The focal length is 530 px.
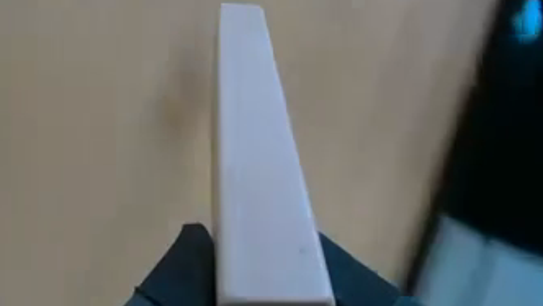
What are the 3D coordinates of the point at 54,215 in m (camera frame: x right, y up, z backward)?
(-0.095, -0.027, -0.222)

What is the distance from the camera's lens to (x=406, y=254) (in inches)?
15.66

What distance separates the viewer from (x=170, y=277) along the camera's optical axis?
75mm

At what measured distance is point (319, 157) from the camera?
12.92 inches

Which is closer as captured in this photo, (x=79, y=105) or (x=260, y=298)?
(x=260, y=298)

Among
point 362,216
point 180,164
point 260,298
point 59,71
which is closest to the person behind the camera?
point 260,298

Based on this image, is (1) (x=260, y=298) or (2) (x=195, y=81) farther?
(2) (x=195, y=81)

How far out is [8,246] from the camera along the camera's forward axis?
8.30 inches

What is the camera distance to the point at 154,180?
0.254 m

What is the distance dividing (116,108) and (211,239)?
162mm

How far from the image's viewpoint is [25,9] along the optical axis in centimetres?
20.5

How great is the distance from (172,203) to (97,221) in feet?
0.132

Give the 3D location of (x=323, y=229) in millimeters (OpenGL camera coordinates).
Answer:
(30, -48, -336)

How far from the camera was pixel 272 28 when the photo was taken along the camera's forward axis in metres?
0.293

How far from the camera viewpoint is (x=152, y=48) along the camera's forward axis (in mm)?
246

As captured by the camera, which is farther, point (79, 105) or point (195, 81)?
point (195, 81)

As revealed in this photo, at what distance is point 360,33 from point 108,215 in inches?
7.64

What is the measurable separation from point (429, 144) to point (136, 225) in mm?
237

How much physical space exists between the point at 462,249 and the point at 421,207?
0.066 m

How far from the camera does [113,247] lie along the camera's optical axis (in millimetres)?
243

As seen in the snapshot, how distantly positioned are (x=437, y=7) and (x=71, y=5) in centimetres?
26.7

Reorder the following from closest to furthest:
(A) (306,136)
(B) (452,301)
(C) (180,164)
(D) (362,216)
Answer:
(C) (180,164)
(A) (306,136)
(D) (362,216)
(B) (452,301)

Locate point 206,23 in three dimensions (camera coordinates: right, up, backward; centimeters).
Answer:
(-3.3, 6.5, -26.4)
